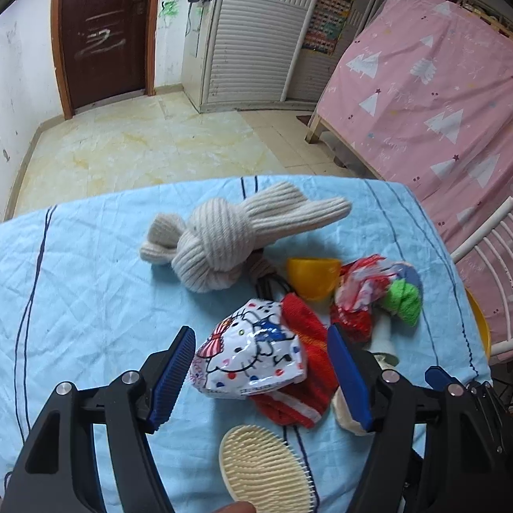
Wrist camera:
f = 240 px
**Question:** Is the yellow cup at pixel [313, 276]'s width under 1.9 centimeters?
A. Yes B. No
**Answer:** B. No

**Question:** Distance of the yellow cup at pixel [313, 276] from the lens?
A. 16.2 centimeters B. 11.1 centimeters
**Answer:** A. 16.2 centimeters

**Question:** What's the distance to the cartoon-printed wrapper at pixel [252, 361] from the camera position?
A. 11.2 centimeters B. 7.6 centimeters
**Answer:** A. 11.2 centimeters

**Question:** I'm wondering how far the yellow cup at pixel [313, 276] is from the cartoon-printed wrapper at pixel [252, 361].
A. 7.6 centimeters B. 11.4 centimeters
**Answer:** A. 7.6 centimeters

